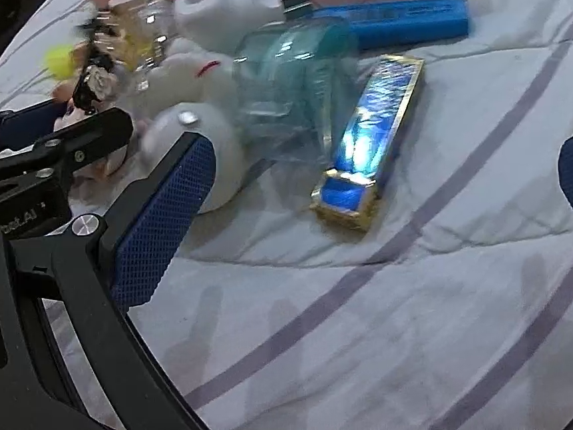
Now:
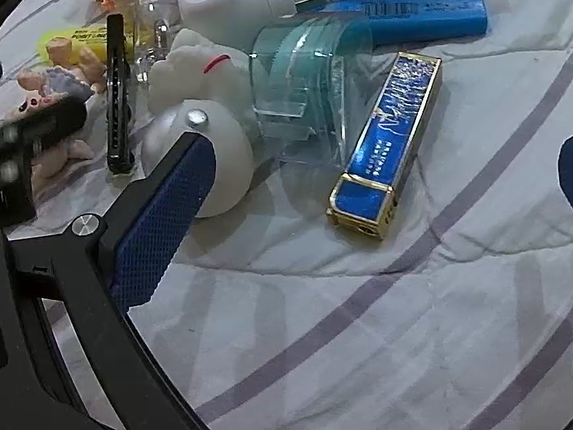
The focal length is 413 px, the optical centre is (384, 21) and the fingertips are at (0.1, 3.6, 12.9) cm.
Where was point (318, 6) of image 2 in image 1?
[306, 13]
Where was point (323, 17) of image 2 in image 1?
[308, 23]
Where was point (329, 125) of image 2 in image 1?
[311, 123]
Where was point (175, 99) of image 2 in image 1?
[170, 102]
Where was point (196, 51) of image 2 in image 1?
[188, 57]
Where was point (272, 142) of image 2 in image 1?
[261, 141]
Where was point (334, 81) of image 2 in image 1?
[318, 83]
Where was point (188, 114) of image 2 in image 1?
[179, 115]
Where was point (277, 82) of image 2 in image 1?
[264, 84]
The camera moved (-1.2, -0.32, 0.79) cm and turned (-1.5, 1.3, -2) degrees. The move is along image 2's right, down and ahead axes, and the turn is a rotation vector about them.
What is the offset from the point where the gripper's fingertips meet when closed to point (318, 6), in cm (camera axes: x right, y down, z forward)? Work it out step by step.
In image 1: (306, 13)
Lens distortion: small
Corrected for the turn = (306, 13) rotated by (1.5, -1.3, 2) degrees = (297, -1)
Disparity in x = 297 - 318 = -21 px
Pixels from centre = 297 - 384 = -87 px
Depth = (focal length * move right - pixels from centre * move ahead) / disparity = (413 * (-1.2) - (-87) * 0.79) / (-21) = (-495.6 - (-68.73)) / (-21) = -426.87 / (-21) = 20.3 cm
Right of the camera = (x - centre x) * depth / focal length = (318 - 384) * 20.3 / 413 = -3.2 cm
Down from the camera = (y - centre y) * depth / focal length = (6 - 21) * 20.3 / 413 = -0.7 cm
Offset = (right, down, depth) - fingertips = (-3.2, -0.7, 20.3) - (0.1, 3.6, 12.9) = (-3.3, -4.3, 7.4) cm
If I closed now, would that point be between the fingertips? no
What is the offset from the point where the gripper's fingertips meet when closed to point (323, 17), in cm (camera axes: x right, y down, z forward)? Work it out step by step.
In image 1: (308, 23)
Lens distortion: small
Corrected for the turn = (308, 23) rotated by (1.5, -1.3, 2) degrees = (298, 9)
Disparity in x = 298 - 323 = -25 px
Pixels from centre = 298 - 384 = -86 px
Depth = (focal length * move right - pixels from centre * move ahead) / disparity = (413 * (-1.2) - (-86) * 0.79) / (-25) = (-495.6 - (-67.94)) / (-25) = -427.66 / (-25) = 17.1 cm
Right of the camera = (x - centre x) * depth / focal length = (323 - 384) * 17.1 / 413 = -2.5 cm
Down from the camera = (y - centre y) * depth / focal length = (17 - 21) * 17.1 / 413 = -0.2 cm
Offset = (right, down, depth) - fingertips = (-2.5, -0.2, 17.1) - (0.1, 3.6, 12.9) = (-2.6, -3.8, 4.2) cm
If I closed now, would that point be between the fingertips? no
